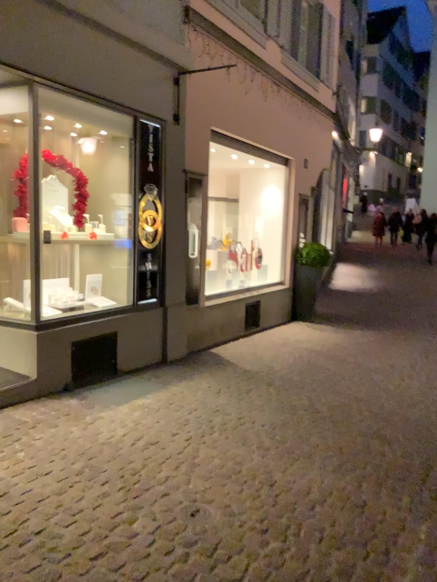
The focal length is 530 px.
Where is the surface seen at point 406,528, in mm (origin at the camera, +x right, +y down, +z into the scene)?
(944, 1191, 2662)

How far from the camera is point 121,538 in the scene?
2313 millimetres

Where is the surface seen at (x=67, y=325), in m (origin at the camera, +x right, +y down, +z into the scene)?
(-1.24, 0.28, 4.35)

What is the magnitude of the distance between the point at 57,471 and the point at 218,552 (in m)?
1.08

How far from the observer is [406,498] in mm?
3010

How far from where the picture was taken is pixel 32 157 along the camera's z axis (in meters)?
3.98

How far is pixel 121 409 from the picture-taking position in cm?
398

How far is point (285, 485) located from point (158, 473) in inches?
28.2

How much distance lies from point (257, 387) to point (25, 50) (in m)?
3.32

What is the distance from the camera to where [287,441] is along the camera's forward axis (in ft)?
12.1

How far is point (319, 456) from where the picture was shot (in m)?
3.48

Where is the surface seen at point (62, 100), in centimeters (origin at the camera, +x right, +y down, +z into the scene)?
(-122, -150, 415)

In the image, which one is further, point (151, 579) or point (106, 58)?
point (106, 58)

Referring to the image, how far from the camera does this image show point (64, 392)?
14.1 feet

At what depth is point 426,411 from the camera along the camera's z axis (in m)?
4.79

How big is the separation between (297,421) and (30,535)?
7.60 ft

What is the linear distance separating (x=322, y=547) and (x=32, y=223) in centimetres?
303

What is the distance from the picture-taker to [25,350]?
165 inches

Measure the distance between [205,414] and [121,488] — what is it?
1.35 m
